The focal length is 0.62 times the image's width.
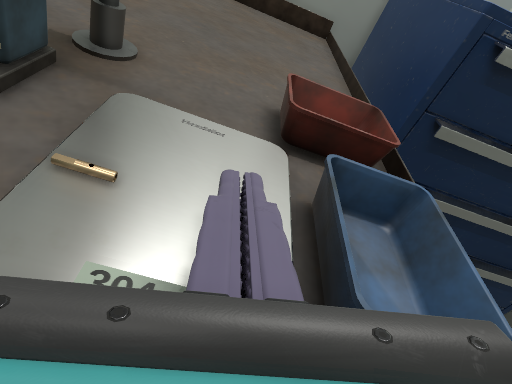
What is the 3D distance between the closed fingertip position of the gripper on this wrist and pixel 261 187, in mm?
28

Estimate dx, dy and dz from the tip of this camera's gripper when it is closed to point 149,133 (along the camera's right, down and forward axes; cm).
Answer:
(-7.5, -4.5, 5.1)

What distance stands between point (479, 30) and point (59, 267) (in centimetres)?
66.0

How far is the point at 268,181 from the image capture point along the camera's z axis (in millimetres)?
268

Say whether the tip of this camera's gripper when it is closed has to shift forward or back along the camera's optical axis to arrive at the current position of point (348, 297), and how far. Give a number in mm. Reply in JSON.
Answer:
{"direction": "back", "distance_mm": 33}

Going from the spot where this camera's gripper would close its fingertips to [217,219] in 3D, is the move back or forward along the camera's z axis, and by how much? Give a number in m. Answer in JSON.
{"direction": "back", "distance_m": 0.071}

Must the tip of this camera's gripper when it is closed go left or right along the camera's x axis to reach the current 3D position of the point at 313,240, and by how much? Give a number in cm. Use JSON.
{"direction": "right", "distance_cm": 5.7}

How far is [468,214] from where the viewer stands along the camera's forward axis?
28.34 inches

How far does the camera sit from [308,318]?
0.07m

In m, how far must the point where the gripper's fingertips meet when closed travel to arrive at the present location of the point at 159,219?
0.05

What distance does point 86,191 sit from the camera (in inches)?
7.59

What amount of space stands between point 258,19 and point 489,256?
0.86 metres

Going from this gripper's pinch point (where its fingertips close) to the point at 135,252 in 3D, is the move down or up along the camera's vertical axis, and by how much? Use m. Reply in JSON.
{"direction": "down", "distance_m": 0.035}

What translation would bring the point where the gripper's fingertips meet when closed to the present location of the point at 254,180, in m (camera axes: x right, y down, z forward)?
(0.010, -0.005, -0.019)

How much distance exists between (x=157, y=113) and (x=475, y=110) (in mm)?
601

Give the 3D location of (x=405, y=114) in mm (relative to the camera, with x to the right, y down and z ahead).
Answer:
(294, -153, 633)

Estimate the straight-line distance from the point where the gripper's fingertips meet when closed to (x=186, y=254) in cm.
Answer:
5.3

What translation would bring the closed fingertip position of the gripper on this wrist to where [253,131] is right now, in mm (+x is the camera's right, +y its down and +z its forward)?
(8, -66, 155)

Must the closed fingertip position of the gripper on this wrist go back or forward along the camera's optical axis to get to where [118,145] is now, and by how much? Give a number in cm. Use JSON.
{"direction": "forward", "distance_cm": 2.6}

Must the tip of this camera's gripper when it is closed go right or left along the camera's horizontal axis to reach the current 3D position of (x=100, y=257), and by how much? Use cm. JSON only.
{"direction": "left", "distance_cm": 6.9}
